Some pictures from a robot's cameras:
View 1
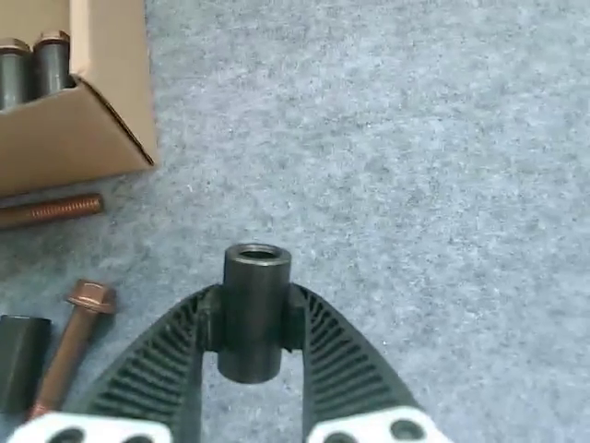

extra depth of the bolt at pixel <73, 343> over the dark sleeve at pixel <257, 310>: 47 millimetres
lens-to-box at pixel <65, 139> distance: 156 millimetres
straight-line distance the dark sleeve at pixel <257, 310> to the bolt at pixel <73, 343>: 93 millimetres
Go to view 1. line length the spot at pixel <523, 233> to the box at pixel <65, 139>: 184 millimetres
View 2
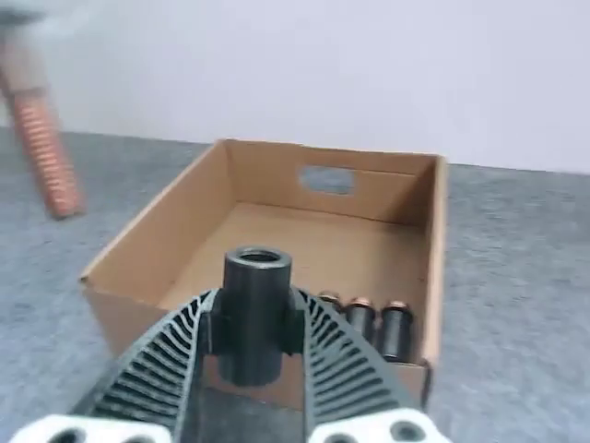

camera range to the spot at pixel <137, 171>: 479 millimetres
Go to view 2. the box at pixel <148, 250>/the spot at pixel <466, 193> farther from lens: the spot at pixel <466, 193>
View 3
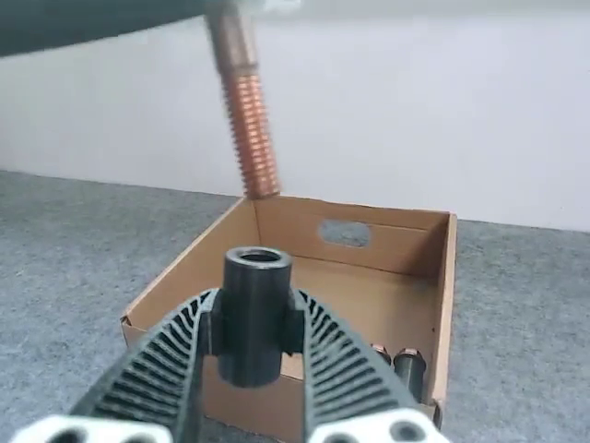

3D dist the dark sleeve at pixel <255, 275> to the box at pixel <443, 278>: 202 millimetres
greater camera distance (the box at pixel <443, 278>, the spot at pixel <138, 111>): the spot at pixel <138, 111>
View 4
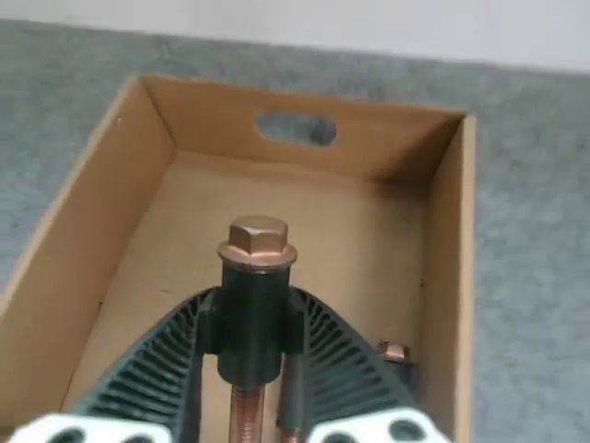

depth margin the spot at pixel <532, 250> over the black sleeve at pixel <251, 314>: 129 millimetres
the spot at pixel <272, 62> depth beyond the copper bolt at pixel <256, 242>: 243 millimetres
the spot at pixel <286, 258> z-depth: 115 millimetres
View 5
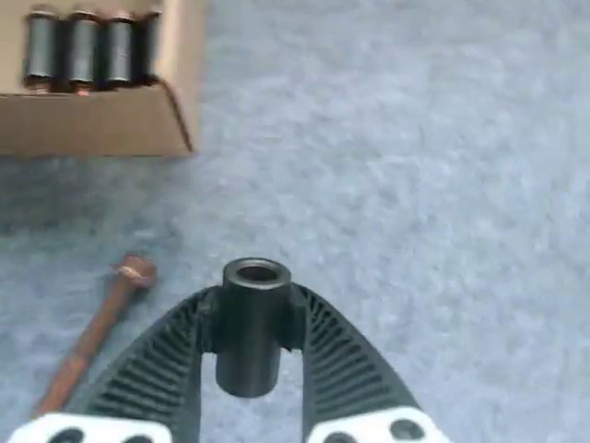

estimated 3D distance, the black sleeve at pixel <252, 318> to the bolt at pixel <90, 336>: 105 millimetres
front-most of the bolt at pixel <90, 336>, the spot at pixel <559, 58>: the bolt at pixel <90, 336>
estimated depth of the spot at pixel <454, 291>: 202 millimetres
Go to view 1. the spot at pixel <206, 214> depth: 185 millimetres
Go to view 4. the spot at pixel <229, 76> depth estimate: 350 millimetres
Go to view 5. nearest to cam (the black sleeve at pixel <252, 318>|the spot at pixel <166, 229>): the black sleeve at pixel <252, 318>
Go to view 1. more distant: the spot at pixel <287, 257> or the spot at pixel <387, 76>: the spot at pixel <387, 76>
